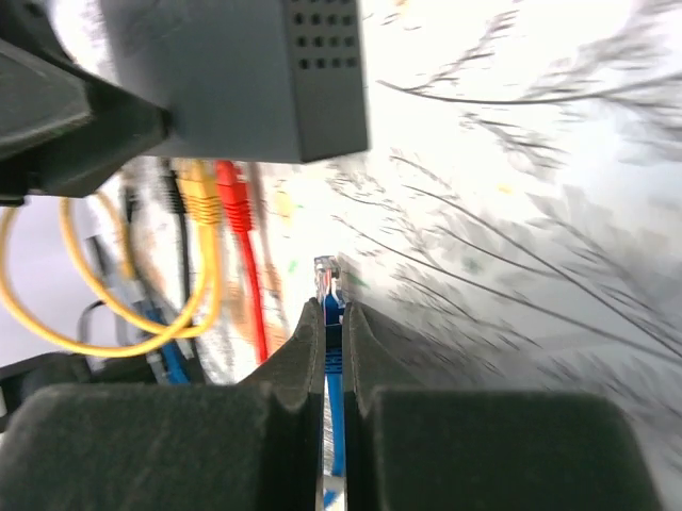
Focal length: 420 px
If I'm looking through this camera, how far away is the point at (459, 230)?
A: 105 mm
B: 13 mm
C: 26 mm
D: 52 mm
A
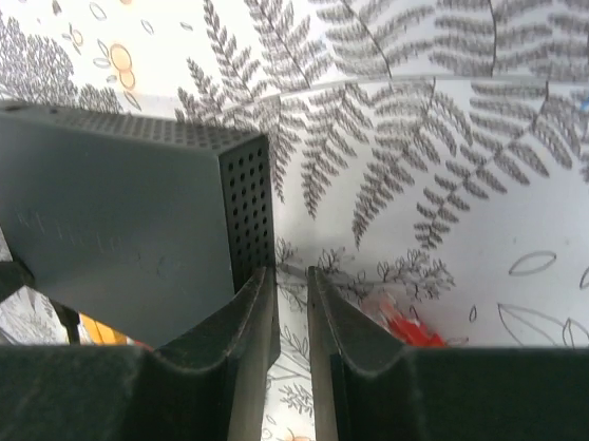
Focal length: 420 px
If I'm looking through this camera, how far away is the point at (367, 254)?
A: 85 mm
B: 136 mm
B
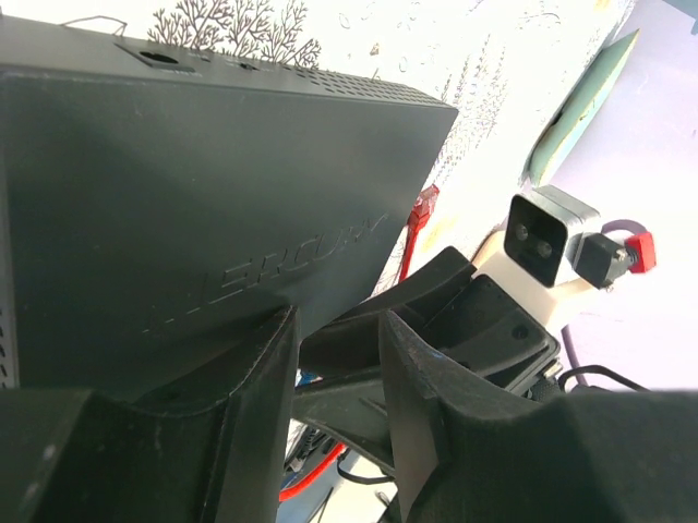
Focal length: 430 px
If I'm looking through this camera, how far away is the point at (325, 385)?
A: 841 mm
B: 394 mm
C: 185 mm
C
